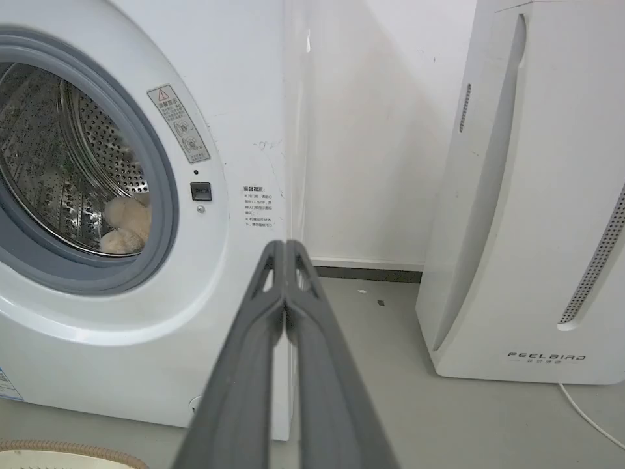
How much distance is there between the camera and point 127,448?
0.542m

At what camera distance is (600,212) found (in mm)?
498

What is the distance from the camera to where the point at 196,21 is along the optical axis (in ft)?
0.856

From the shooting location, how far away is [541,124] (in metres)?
0.451

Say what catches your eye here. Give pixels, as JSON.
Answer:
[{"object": "white cable", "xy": [608, 435]}]

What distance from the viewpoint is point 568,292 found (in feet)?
1.873

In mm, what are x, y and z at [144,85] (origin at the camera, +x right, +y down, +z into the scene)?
(-169, -150, 303)

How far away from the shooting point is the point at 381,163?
0.845 m

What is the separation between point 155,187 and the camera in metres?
0.350

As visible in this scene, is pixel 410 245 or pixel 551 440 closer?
pixel 551 440

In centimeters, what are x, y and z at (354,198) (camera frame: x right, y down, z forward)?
(11.3, -9.6, 89.4)

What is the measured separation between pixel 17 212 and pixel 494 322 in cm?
84.7

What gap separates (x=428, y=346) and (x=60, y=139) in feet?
2.877

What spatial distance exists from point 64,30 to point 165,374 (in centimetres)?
47.0

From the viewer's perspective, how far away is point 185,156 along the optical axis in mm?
337

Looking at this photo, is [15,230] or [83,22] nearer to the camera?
[83,22]

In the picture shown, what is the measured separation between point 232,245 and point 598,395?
32.76 inches
